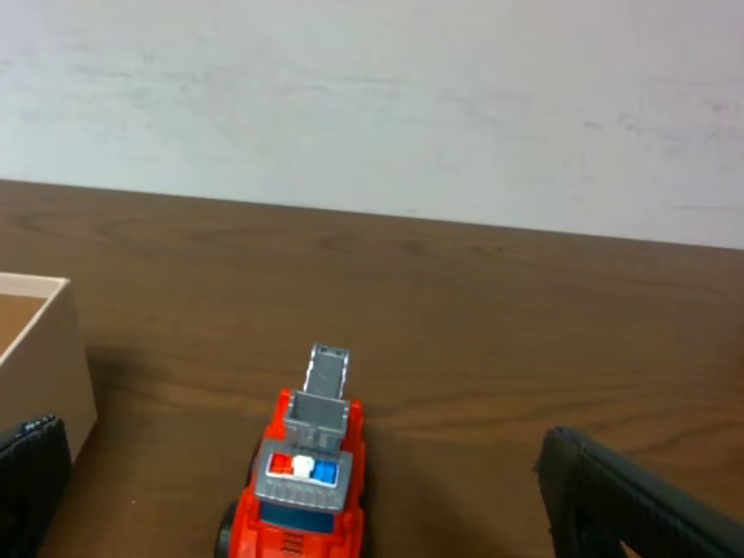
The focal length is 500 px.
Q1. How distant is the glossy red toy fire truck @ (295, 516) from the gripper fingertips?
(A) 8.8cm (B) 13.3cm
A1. B

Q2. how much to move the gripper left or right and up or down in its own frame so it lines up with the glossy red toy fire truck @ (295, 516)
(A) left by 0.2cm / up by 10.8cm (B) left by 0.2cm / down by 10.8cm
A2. B

